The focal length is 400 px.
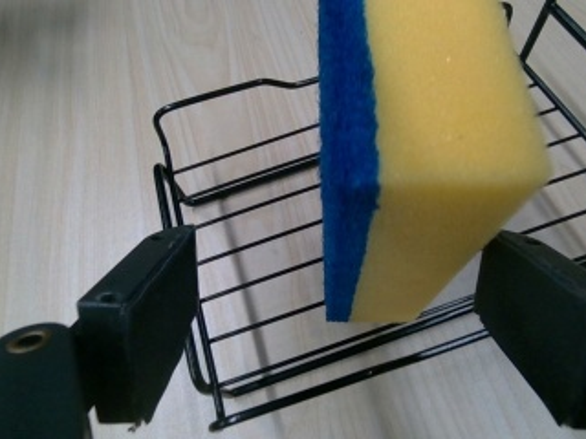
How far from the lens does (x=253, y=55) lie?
0.29 metres

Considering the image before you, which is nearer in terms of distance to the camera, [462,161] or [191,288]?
[462,161]

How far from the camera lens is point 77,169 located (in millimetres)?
261

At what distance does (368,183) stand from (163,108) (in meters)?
0.16

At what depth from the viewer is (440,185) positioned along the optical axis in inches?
2.46

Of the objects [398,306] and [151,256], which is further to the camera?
[398,306]

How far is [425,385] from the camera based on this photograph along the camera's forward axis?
0.17 meters

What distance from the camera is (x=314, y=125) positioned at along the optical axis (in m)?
0.25

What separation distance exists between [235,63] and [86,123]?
0.11 metres

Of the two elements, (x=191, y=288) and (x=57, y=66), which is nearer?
(x=191, y=288)

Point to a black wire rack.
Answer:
(213, 101)

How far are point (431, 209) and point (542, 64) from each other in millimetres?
240

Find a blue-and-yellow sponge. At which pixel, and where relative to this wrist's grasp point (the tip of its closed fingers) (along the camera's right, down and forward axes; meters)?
(433, 156), offset (0.012, -0.016, -0.050)

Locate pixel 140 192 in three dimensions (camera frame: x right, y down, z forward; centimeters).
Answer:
(-9.3, -1.6, 24.4)

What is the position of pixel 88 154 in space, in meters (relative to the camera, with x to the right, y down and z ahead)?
(-0.135, -0.043, 0.265)

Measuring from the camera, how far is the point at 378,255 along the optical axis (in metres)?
0.09

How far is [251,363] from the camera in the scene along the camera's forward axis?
18.9 centimetres

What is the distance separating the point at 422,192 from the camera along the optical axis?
64mm

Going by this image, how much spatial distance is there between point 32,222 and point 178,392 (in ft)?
0.48
